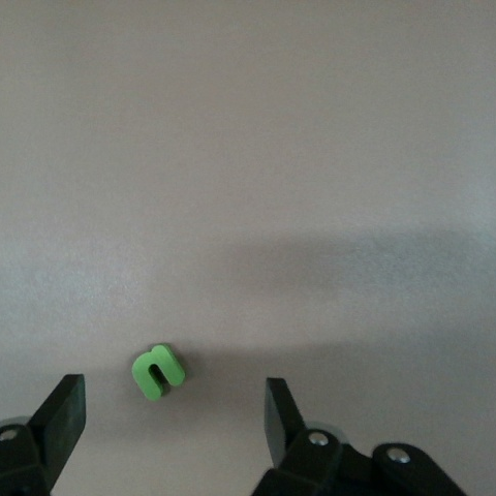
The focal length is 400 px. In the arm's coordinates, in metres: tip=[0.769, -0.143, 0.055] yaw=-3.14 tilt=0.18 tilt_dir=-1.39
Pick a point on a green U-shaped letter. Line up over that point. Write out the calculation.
Green U-shaped letter: at (159, 371)
Spot straight below the gripper: (183, 377)
Offset right in the image ≈ -0.014 m
Offset up in the image ≈ 0.002 m
Image right, in the arm's axes = (cos(yaw), sin(yaw)) = (cos(-3.14), sin(-3.14)) = (-1.000, -0.002)
Image up, in the arm's axes = (-sin(yaw), cos(yaw)) = (0.002, -1.000)
Move = offset right × image right + offset up × image up = -0.014 × (-1.000, -0.002) + 0.002 × (0.002, -1.000) = (0.014, -0.002) m
Target = tip + move = (0.769, -0.143) + (0.014, -0.002) = (0.783, -0.145) m
Distance to move = √(0.014² + (-0.002)²) = 0.014 m
Lined up already (within 0.02 m)? 0.014 < 0.02, so yes
